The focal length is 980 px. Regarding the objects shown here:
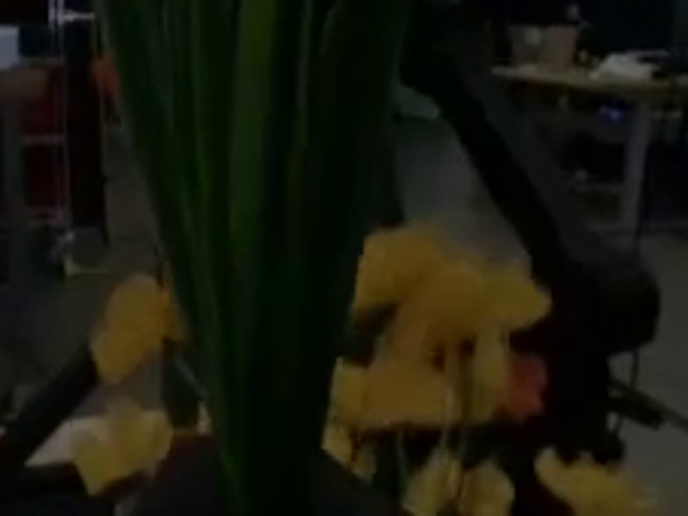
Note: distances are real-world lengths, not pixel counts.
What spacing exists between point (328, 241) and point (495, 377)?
160mm

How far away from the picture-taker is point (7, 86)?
7.980 ft

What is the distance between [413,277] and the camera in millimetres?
234

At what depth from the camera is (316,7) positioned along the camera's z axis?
0.260 feet

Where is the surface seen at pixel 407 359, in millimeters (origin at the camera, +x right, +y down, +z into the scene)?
(14, 23, 229)

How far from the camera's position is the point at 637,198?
5.235m

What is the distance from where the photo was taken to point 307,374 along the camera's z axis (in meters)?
0.087

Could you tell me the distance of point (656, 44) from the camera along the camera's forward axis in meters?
5.470

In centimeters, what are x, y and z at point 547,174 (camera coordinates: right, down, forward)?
(14.9, -6.2, 78.3)

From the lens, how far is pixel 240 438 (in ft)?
0.285

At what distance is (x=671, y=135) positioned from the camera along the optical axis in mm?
5225

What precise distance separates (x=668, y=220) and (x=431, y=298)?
5267 millimetres

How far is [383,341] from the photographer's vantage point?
0.756 ft

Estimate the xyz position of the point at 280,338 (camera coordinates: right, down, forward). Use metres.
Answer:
(-0.006, 0.007, 0.085)
